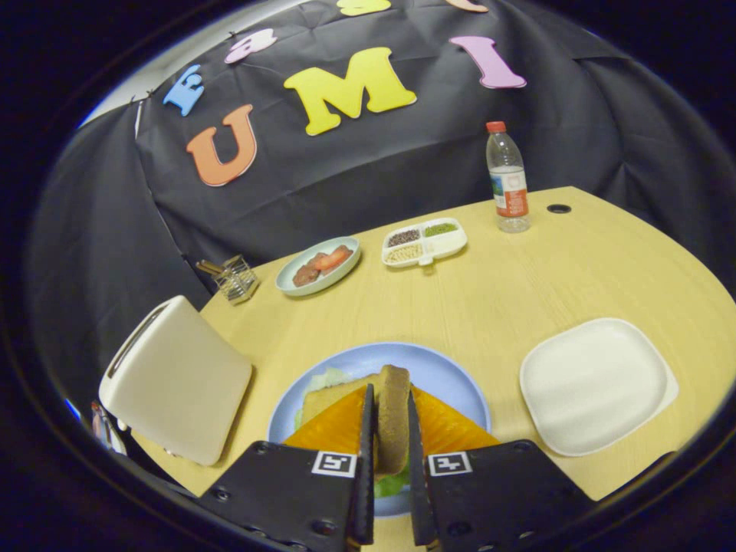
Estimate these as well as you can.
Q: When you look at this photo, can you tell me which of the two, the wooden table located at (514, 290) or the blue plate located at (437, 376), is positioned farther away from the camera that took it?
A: The wooden table
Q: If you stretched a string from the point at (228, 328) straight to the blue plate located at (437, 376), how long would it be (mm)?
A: 458 millimeters
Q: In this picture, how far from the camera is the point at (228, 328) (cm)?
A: 46.8 centimeters
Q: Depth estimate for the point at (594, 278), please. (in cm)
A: 22.5 centimeters
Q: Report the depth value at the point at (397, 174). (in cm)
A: 67.4 centimeters
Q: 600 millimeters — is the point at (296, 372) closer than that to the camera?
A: Yes
